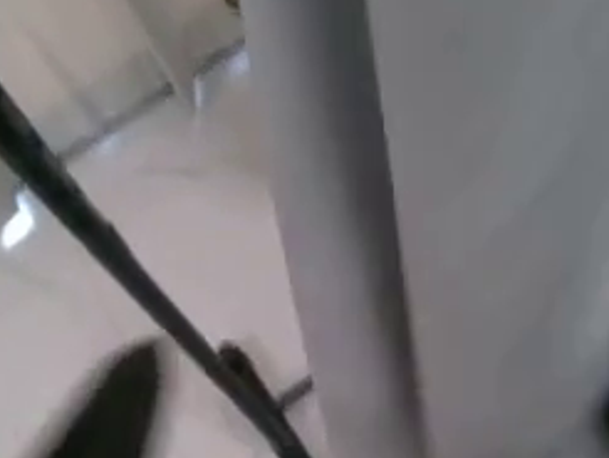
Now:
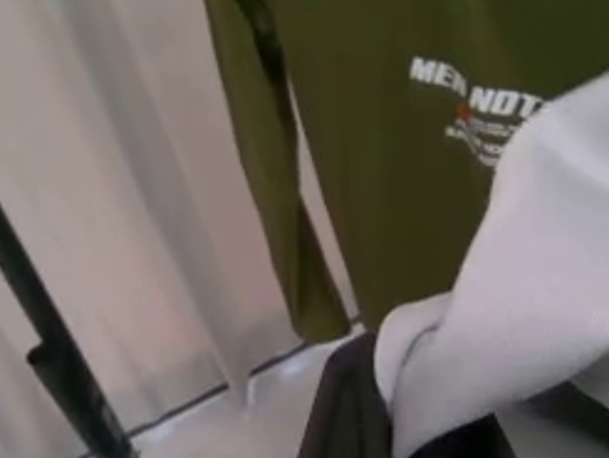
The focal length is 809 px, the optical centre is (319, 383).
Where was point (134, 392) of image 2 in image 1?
[69, 104]
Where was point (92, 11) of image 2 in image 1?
out of view
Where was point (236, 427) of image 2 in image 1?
[187, 134]
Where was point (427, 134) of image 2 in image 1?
out of view
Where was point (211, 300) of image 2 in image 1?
out of view
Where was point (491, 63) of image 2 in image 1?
out of view
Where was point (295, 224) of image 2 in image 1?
out of view
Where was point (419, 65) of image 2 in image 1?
out of view
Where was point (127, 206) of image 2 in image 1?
out of view
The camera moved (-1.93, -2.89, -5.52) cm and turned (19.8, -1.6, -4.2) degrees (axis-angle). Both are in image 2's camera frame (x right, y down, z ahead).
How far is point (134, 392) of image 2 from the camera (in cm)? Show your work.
Same point in image 1: (69, 104)
Lens distortion: small
Corrected for the turn = (69, 104) rotated by (-19.8, 1.6, 4.2) degrees = (117, 379)
Shift in x = 117 - 134 = -17 px
Pixels from centre = 117 - 319 = -202 px
Depth = (focal length · move right - pixels from centre · move ahead) / shift = (809 · (-1.93) - (-202) · (-5.52)) / (-17) = (-1561.37 - 1115.04) / (-17) = -2676.41 / (-17) = 157.4 cm
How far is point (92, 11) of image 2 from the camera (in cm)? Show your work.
Same point in image 1: out of view, so can't triangulate
Depth ≈ 118.4 cm
